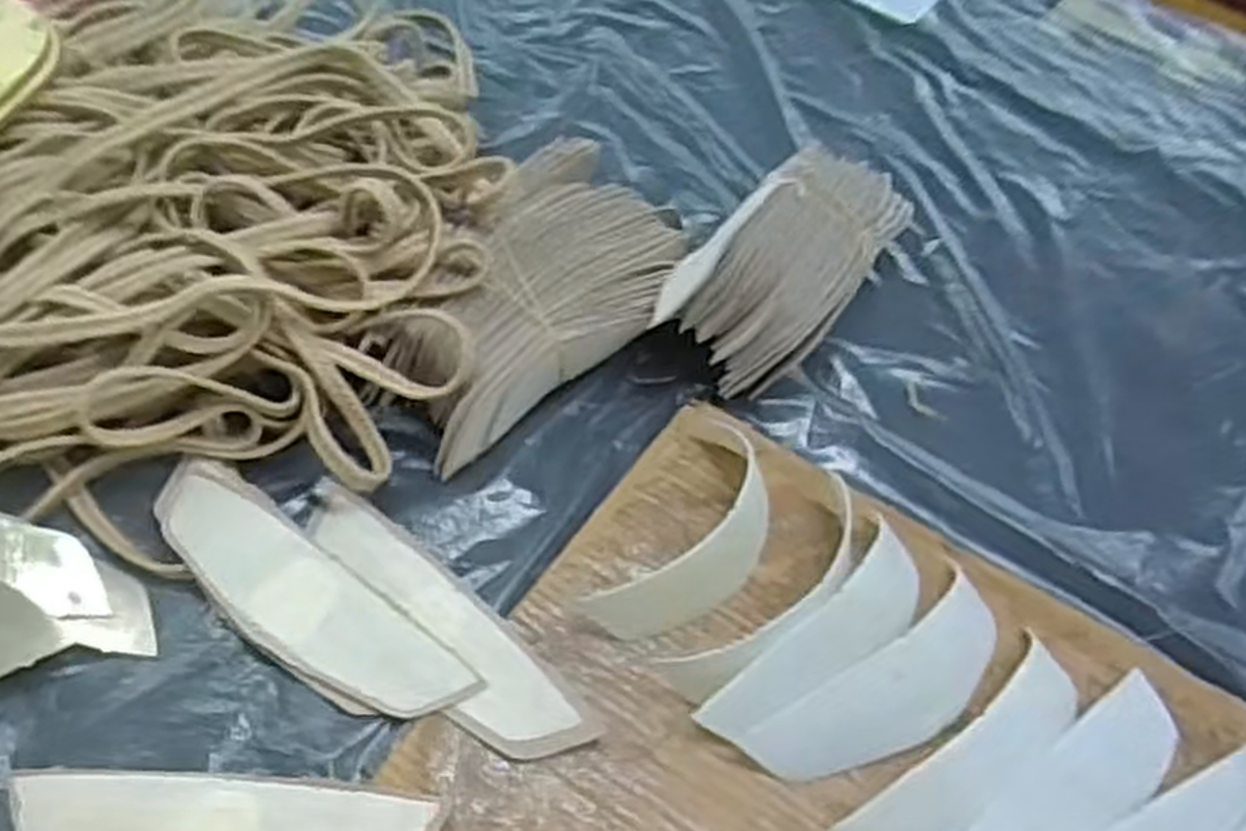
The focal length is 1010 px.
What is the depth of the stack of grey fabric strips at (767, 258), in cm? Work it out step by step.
Edges: (907, 200), (718, 389)
Physical size ≈ 14.6 cm
Apparent size = √((907 - 718)² + (389 - 200)²) = 267 px
Depth = focal length × physical size / apparent size = 1010 × 14.6 / 267 = 55.2 cm
